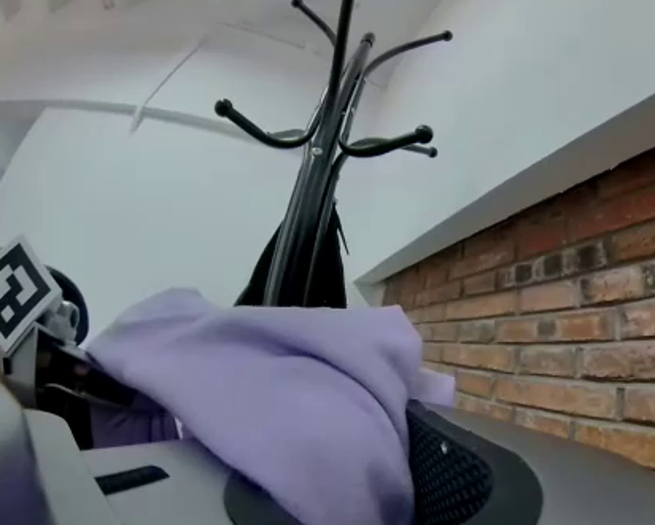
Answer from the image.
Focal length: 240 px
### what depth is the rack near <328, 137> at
28.3 cm.

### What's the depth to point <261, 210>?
123.5 cm.

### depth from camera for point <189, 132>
125.9 cm.

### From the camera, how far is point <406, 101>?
102.1 cm.

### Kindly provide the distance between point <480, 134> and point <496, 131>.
5.1 cm.

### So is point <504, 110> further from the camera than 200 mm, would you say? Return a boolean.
True

